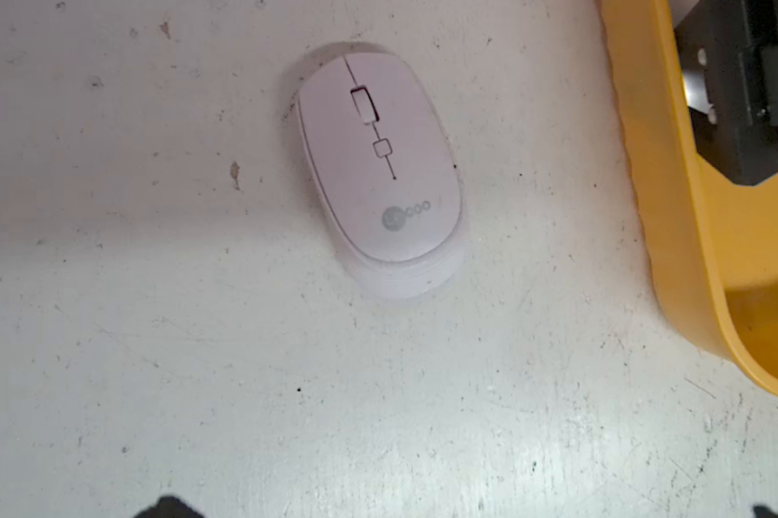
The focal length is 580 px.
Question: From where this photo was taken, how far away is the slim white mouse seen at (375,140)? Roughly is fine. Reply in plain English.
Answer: Somewhere near 9 inches.

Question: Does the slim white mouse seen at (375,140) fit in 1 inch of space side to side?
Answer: no

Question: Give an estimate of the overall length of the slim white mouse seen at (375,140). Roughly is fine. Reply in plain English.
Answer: Around 4 inches, longest side.

